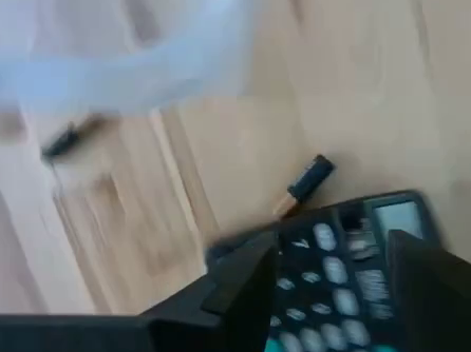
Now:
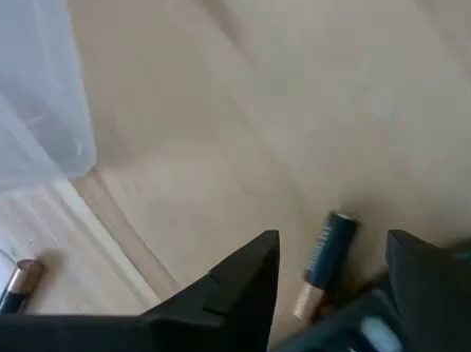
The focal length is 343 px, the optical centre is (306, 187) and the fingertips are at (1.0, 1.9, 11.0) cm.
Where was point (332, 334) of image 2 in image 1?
[294, 229]
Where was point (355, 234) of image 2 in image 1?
[331, 172]
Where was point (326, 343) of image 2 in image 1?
[288, 232]
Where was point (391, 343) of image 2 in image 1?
[329, 241]
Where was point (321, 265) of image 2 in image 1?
[301, 183]
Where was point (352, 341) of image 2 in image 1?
[305, 235]
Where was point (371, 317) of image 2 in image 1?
[322, 224]
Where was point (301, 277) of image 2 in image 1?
[285, 189]
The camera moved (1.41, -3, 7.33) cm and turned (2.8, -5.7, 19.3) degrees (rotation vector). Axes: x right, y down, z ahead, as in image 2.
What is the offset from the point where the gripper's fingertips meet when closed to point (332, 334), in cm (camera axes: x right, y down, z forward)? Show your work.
Match in image 1: (294, 229)
Lens distortion: small
With the camera's turn undone = (294, 229) rotated by (-2.8, 5.7, -19.3) degrees = (345, 242)
Disparity in y = 242 - 334 = -92 px
Pixels from centre = 242 - 187 = 55 px
Depth = (focal length * move down - pixels from centre * move ahead) / disparity = (343 * (-3) - 55 * 7.33) / (-92) = (-1029 - 403.15) / (-92) = -1432.15 / (-92) = 15.6 cm
Right of the camera = (x - centre x) * depth / focal length = (332 - 306) * 15.6 / 343 = 1.2 cm
Down from the camera = (y - centre y) * depth / focal length = (334 - 187) * 15.6 / 343 = 6.7 cm
From the fingertips = (right, down, depth) - fingertips = (1.2, 6.7, 15.6) - (1.0, 1.9, 11.0) = (0.2, 4.8, 4.6) cm
Between the fingers? no
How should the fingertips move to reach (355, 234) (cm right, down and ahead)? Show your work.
Match in image 1: (331, 172)
Lens distortion: small
With the camera's turn undone = (331, 172) rotated by (-2.8, 5.7, -19.3) degrees = (361, 175)
Disparity in y = 175 - 234 = -59 px
Pixels from centre = 175 - 187 = -12 px
Depth = (focal length * move down - pixels from centre * move ahead) / disparity = (343 * (-3) - (-12) * 7.33) / (-59) = (-1029 - (-87.96)) / (-59) = -941.04 / (-59) = 15.9 cm
Right of the camera = (x - centre x) * depth / focal length = (355 - 306) * 15.9 / 343 = 2.3 cm
Down from the camera = (y - centre y) * depth / focal length = (234 - 187) * 15.9 / 343 = 2.2 cm
From the fingertips = (right, down, depth) - fingertips = (2.3, 2.2, 15.9) - (1.0, 1.9, 11.0) = (1.3, 0.3, 4.9) cm
Between the fingers? no
